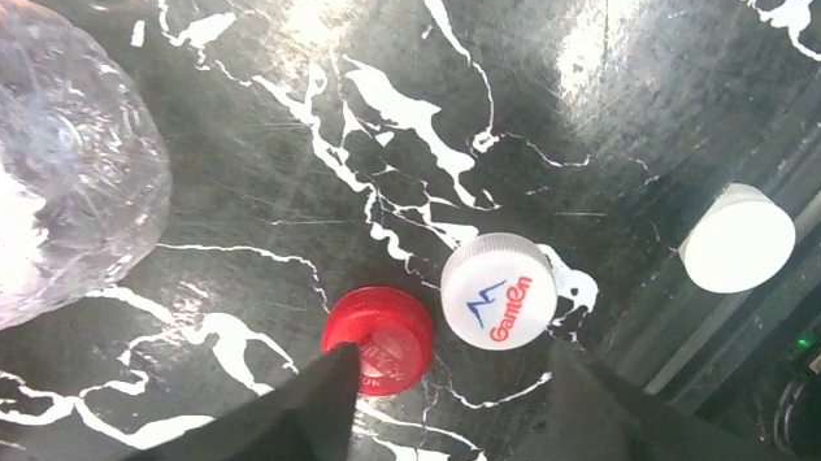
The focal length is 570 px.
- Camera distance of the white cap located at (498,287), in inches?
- 5.9 in
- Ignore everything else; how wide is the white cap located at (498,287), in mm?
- 31 mm
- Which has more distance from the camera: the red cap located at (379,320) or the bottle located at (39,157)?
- The red cap
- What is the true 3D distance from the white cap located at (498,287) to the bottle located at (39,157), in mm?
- 101 mm
